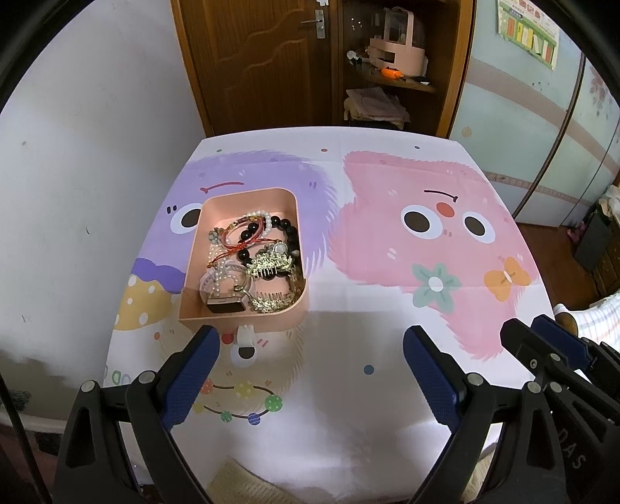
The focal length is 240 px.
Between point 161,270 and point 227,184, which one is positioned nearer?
point 161,270

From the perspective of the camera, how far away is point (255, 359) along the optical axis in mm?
229

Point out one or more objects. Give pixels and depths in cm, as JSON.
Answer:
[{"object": "pink tray", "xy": [194, 268], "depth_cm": 25.2}]

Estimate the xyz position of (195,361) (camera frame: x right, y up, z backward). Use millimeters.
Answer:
(-46, -40, -84)

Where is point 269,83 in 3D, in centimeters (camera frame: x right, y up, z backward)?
(-22.9, 106.4, -110.5)

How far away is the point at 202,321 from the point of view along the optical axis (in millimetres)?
208

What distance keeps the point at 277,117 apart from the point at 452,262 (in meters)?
1.447

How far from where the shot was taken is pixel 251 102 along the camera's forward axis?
1206 mm

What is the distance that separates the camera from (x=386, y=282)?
0.272 m

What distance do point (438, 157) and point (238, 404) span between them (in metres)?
0.555

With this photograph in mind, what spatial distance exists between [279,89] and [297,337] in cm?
144.5

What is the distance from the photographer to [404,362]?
219 mm

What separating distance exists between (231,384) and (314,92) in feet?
4.918

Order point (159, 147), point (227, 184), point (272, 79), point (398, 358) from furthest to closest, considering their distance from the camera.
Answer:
point (272, 79) → point (159, 147) → point (227, 184) → point (398, 358)

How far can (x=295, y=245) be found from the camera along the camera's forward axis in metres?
0.287

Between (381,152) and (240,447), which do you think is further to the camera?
(381,152)

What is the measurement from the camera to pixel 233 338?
0.793ft

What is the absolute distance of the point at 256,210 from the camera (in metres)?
0.330
